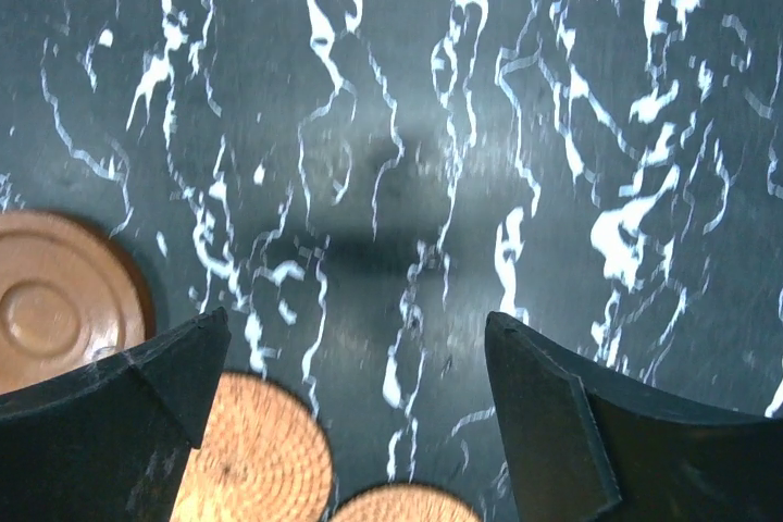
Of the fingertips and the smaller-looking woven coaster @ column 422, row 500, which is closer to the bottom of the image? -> The smaller-looking woven coaster @ column 422, row 500
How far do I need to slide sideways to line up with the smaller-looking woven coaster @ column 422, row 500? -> Right 3.2 cm
